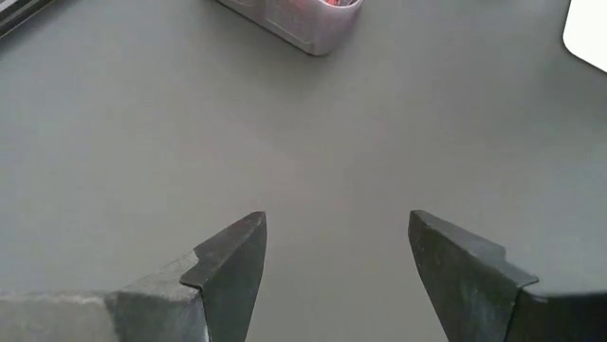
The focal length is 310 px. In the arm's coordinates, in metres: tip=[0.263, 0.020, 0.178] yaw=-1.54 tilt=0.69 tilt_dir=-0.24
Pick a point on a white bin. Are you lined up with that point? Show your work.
White bin: pixel (310, 23)
Going straight down, the gripper lands at: (274, 255)
Error right in the picture ≈ 0.023 m
Error up in the picture ≈ 0.216 m
Picture right, in the arm's axes = (cos(yaw), sin(yaw)) = (cos(-1.54), sin(-1.54)) = (0.031, -1.000)
Picture up, in the arm's axes = (-sin(yaw), cos(yaw)) = (1.000, 0.031)
Move = error right × picture right + error up × picture up = 0.023 × (0.031, -1.000) + 0.216 × (1.000, 0.031) = (0.217, -0.016) m
Target = tip + move = (0.263, 0.020) + (0.217, -0.016) = (0.480, 0.004) m
Length of the move = √(0.217² + (-0.016)²) = 0.218 m
Lined up (within 0.02 m)? 0.218 ≥ 0.02, so no
